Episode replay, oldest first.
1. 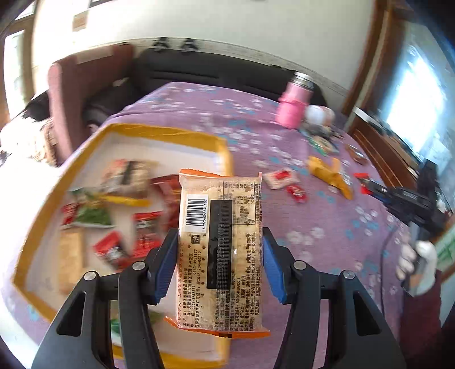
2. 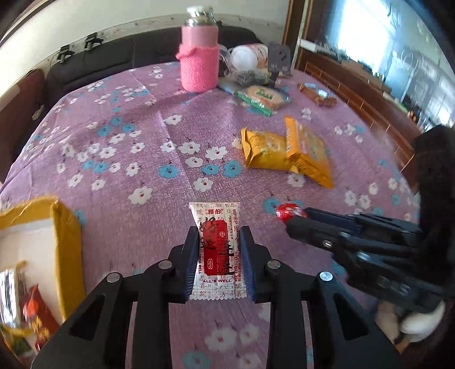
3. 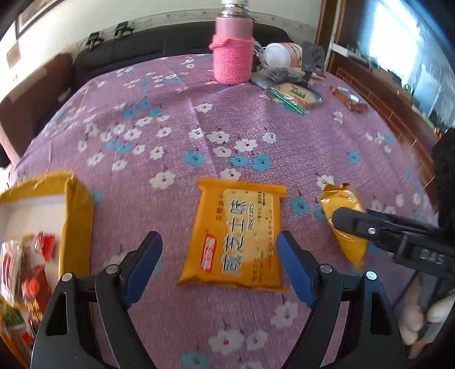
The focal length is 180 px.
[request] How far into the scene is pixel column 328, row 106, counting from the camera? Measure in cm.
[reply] Roughly 28.1 centimeters.
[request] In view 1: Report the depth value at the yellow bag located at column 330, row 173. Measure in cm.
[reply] Roughly 33.3 centimeters.
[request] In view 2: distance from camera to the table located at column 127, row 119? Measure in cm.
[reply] Roughly 23.8 centimeters.
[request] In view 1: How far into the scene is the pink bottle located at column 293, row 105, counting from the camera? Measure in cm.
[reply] Roughly 44.2 centimeters.
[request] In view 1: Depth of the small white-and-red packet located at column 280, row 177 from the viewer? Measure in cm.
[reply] Roughly 30.9 centimeters.
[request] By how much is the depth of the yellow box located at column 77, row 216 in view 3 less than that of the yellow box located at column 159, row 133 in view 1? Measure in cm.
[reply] 17.8 centimeters.
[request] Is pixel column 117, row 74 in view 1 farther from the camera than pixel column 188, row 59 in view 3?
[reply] Yes.
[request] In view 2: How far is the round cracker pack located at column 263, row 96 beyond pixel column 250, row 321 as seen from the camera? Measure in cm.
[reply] Roughly 18.5 centimeters.
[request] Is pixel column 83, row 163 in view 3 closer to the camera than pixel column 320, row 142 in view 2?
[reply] Yes.
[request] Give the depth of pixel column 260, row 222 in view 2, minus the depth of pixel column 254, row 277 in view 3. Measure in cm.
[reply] 5.4 centimeters.
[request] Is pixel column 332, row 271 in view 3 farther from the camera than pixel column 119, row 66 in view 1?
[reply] No.
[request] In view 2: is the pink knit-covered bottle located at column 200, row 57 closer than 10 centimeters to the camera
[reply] No.
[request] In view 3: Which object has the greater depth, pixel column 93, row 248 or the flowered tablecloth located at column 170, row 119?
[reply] The flowered tablecloth located at column 170, row 119.
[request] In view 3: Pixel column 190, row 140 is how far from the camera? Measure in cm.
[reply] Roughly 20.3 centimeters.
